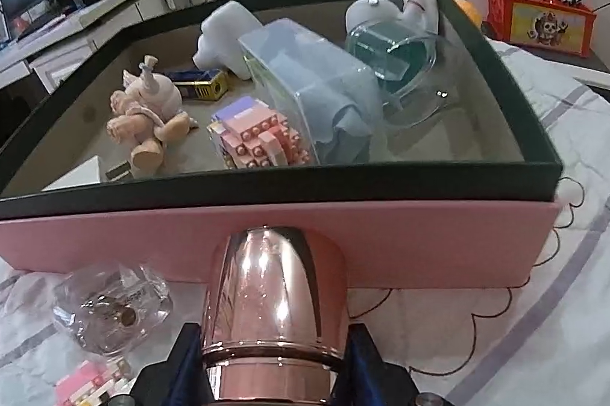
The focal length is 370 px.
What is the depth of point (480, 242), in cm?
10.3
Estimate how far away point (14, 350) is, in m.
0.155
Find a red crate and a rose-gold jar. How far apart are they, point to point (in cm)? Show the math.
Red crate: at (524, 22), depth: about 73.4 cm
Rose-gold jar: at (276, 318), depth: about 9.2 cm
Difference across the image: about 96.0 cm
Depth difference = 73.4 - 9.2 = 64.2 cm
Distance = sqrt(difference across the image^2 + depth difference^2) = sqrt(96.0^2 + 64.2^2) = 115.5 cm
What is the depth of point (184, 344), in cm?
10.0
